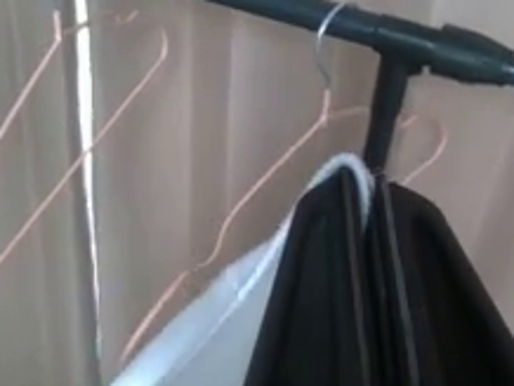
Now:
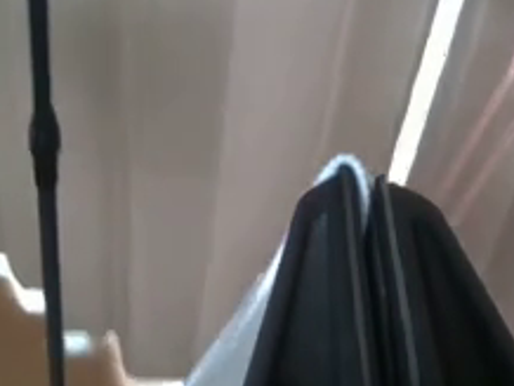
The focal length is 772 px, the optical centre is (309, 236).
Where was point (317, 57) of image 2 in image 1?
out of view
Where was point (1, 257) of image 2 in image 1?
out of view
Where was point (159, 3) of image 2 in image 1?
out of view
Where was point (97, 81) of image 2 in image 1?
out of view
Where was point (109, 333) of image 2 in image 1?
out of view
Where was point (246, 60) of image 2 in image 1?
out of view
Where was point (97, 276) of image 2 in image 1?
out of view
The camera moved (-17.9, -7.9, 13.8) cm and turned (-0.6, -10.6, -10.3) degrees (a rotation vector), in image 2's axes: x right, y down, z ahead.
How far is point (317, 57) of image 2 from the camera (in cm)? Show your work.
Same point in image 1: out of view, so can't triangulate
Depth ≈ 89.7 cm
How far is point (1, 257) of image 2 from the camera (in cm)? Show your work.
Same point in image 1: out of view, so can't triangulate
Depth ≈ 170.7 cm
